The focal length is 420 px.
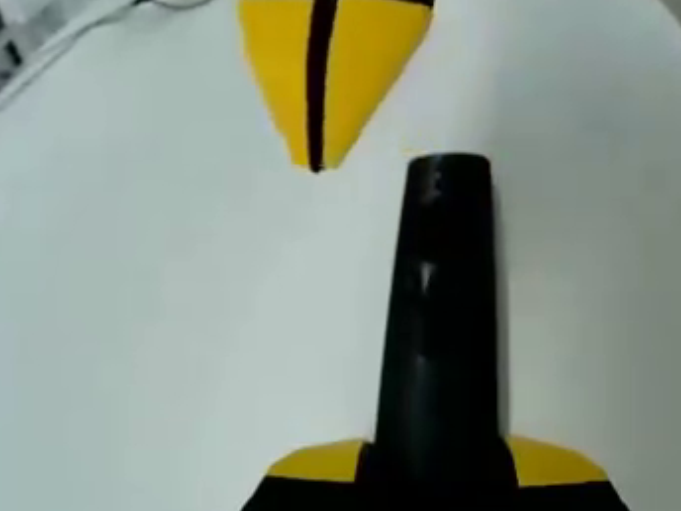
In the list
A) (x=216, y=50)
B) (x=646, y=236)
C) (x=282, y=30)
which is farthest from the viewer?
(x=216, y=50)

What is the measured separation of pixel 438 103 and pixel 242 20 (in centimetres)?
15.4

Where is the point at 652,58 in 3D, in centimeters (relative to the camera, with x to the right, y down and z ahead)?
(21.2, -14.1, 21.1)

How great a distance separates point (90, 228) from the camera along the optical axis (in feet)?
0.76

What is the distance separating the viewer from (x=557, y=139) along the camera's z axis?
0.18 metres

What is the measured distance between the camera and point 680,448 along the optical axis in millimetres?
95

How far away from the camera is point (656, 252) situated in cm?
13.6

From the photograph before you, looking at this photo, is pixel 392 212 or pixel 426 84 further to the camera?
pixel 426 84

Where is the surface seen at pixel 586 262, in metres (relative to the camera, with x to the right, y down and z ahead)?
(0.095, 0.004, 0.144)

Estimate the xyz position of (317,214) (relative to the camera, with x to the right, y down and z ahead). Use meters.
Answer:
(-0.011, -0.018, 0.190)

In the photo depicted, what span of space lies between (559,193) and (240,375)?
0.15 m

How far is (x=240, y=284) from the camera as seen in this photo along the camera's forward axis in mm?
179

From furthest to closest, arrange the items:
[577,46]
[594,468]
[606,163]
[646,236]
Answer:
[577,46]
[606,163]
[646,236]
[594,468]

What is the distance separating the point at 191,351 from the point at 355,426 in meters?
0.08

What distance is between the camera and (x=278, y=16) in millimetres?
87

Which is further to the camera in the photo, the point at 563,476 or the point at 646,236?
the point at 646,236

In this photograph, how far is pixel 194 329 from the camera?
0.17 metres

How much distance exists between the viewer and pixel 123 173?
0.26m

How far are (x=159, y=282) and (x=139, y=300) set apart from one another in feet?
0.04

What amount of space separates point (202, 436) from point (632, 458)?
150 millimetres

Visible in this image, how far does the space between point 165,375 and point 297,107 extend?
4.89 inches

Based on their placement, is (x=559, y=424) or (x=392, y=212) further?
(x=392, y=212)

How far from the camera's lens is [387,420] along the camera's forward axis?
11.9 cm
